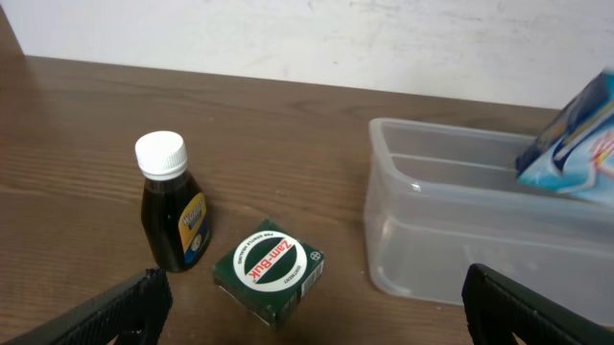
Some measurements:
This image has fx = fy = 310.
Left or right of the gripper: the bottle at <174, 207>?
Left
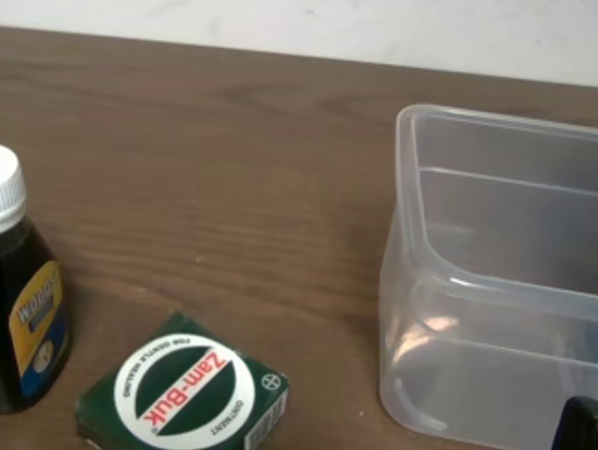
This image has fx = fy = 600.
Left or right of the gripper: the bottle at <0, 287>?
Left
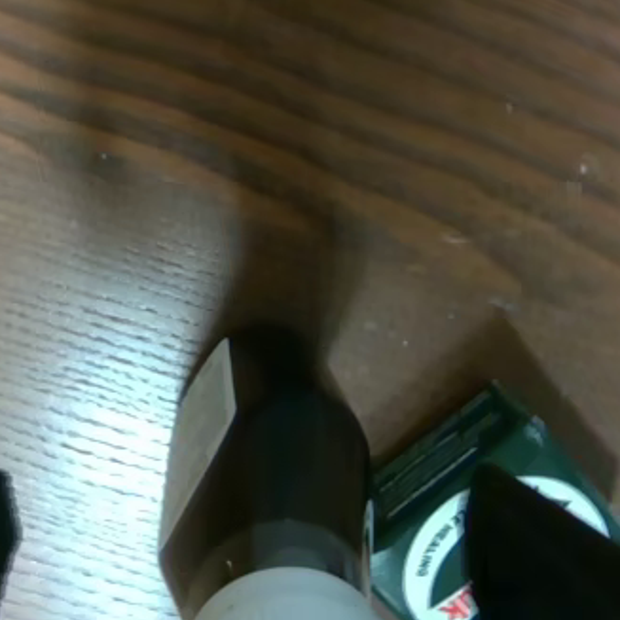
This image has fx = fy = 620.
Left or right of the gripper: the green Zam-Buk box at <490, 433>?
Right
